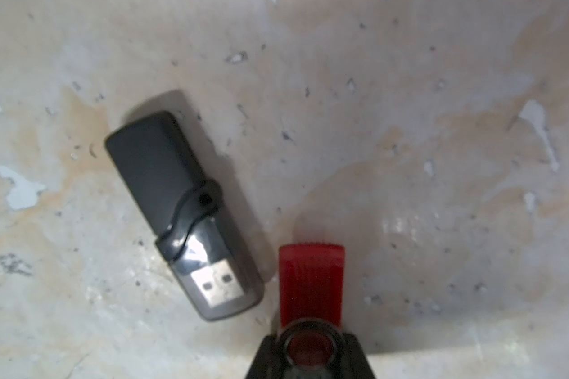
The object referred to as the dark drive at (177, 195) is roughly 5.5 cm long.
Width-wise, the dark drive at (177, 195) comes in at 2.1 cm.
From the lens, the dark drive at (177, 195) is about 7.7 cm away.
